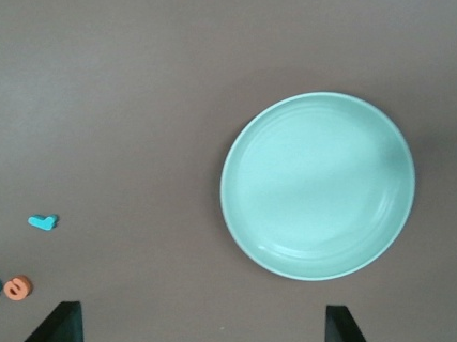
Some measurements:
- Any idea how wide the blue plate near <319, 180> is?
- About 19.8 cm across.
